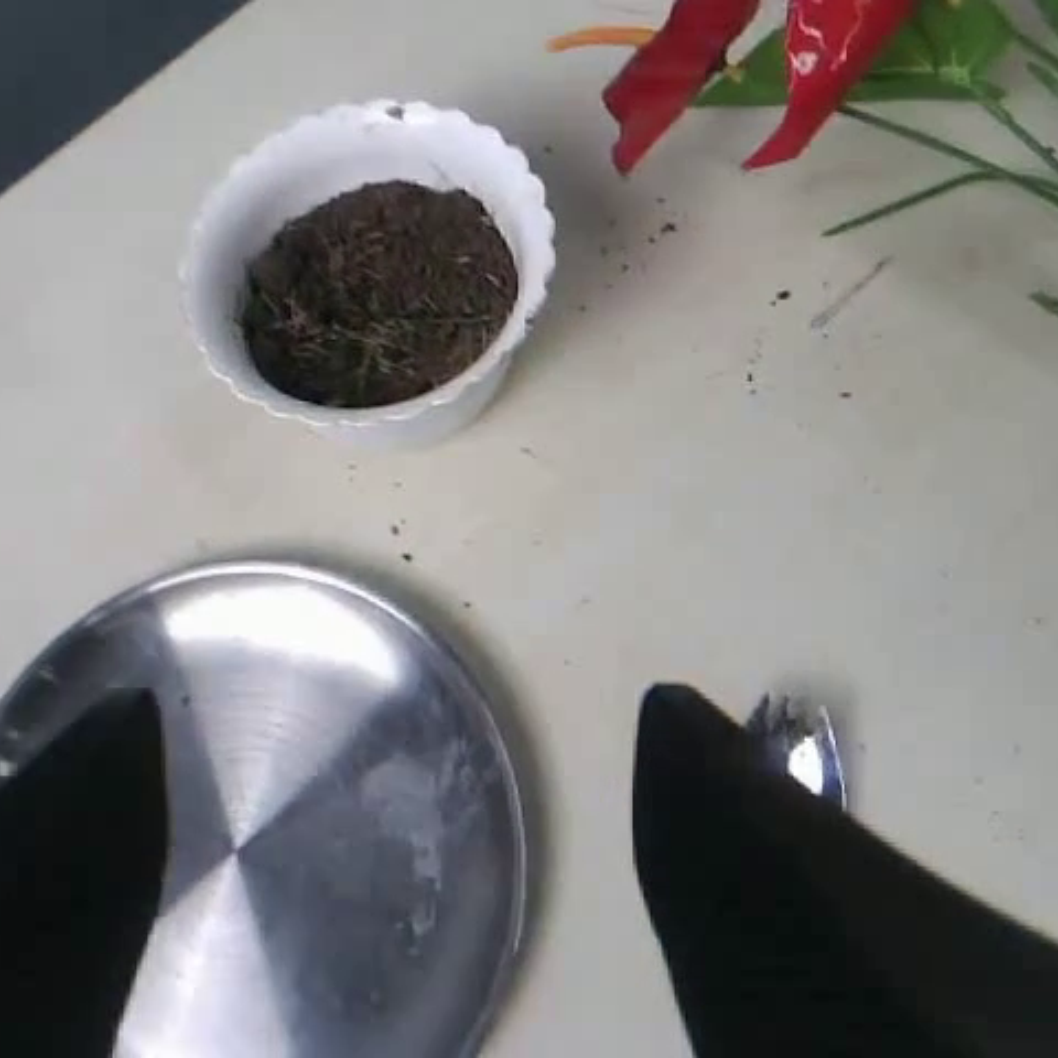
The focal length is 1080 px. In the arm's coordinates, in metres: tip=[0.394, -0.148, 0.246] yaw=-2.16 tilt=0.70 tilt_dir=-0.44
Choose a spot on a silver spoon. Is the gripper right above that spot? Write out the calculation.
Silver spoon: pixel (792, 728)
Spot straight below the gripper: (484, 829)
Gap right in the image ≈ 0.100 m
Gap up in the image ≈ 0.031 m
Image right, in the arm's axes = (cos(yaw), sin(yaw)) = (cos(-2.16), sin(-2.16)) = (-0.556, -0.831)
Image up, in the arm's axes = (-sin(yaw), cos(yaw)) = (0.831, -0.556)
Move = gap right × image right + gap up × image up = 0.100 × (-0.556, -0.831) + 0.031 × (0.831, -0.556) = (-0.030, -0.100) m
Target = tip + move = (0.394, -0.148) + (-0.030, -0.100) = (0.364, -0.248) m
Distance to move = √((-0.030)² + (-0.100)²) = 0.104 m
Lined up (within 0.02 m)? 0.104 ≥ 0.02, so no
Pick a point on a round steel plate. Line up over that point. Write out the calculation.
Round steel plate: pixel (340, 915)
Spot straight below the gripper: (484, 829)
Gap right in the image ≈ -0.049 m
Gap up in the image ≈ -0.026 m
Image right, in the arm's axes = (cos(yaw), sin(yaw)) = (cos(-2.16), sin(-2.16)) = (-0.556, -0.831)
Image up, in the arm's axes = (-sin(yaw), cos(yaw)) = (0.831, -0.556)
Move = gap right × image right + gap up × image up = -0.049 × (-0.556, -0.831) + (-0.026) × (0.831, -0.556) = (0.006, 0.055) m
Target = tip + move = (0.394, -0.148) + (0.006, 0.055) = (0.400, -0.093) m
Distance to move = √(0.006² + 0.055²) = 0.055 m
Lined up before the move (within 0.02 m)? 0.055 ≥ 0.02, so no
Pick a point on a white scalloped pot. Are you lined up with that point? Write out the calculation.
White scalloped pot: pixel (347, 148)
Spot straight below the gripper: (484, 829)
Gap right in the image ≈ -0.040 m
Gap up in the image ≈ 0.229 m
Image right, in the arm's axes = (cos(yaw), sin(yaw)) = (cos(-2.16), sin(-2.16)) = (-0.556, -0.831)
Image up, in the arm's axes = (-sin(yaw), cos(yaw)) = (0.831, -0.556)
Move = gap right × image right + gap up × image up = -0.040 × (-0.556, -0.831) + 0.229 × (0.831, -0.556) = (0.213, -0.094) m
Target = tip + move = (0.394, -0.148) + (0.213, -0.094) = (0.607, -0.242) m
Distance to move = √(0.213² + (-0.094)²) = 0.233 m
Lined up (within 0.02 m)? 0.233 ≥ 0.02, so no
